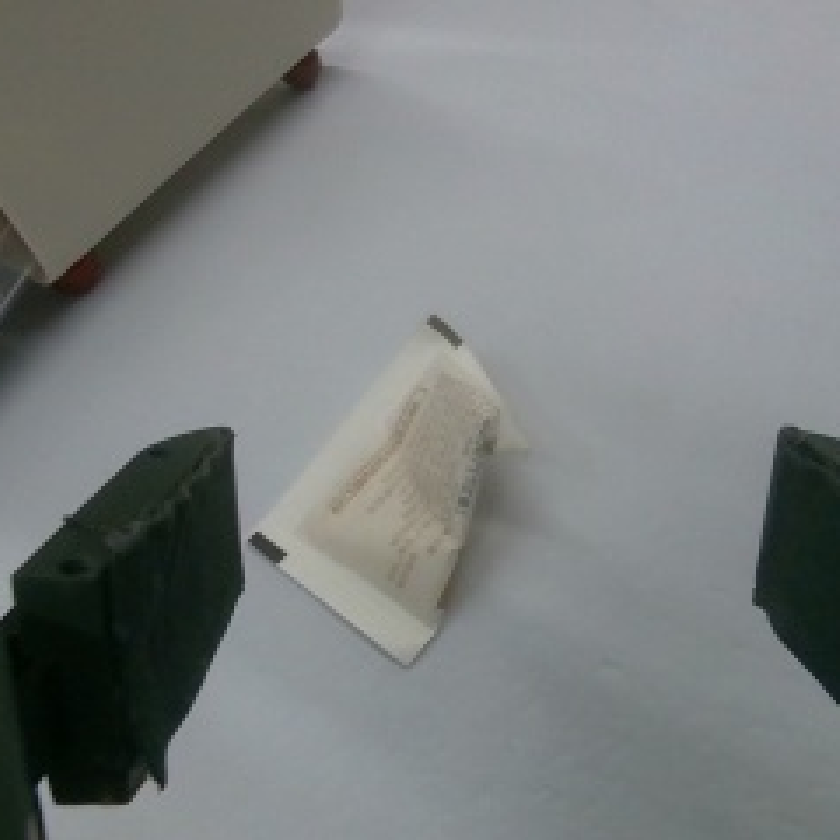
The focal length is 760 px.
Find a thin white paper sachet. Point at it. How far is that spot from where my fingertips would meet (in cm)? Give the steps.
Where the fingertips would meet: pixel (489, 464), depth ≈ 11.2 cm
Thin white paper sachet: pixel (365, 526), depth ≈ 16.6 cm
Forward = object depth - fingertip depth = 16.6 - 11.2 = 5.4 cm
Right of the fingertips ≈ -2.3 cm
Down from the fingertips ≈ 1.7 cm
Distance = √(forward² + right² + down²) = √(5.4² + (-2.3)² + 1.7²) = 6.1 cm
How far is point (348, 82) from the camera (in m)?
0.292
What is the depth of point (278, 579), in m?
0.168
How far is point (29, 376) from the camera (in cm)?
21.8
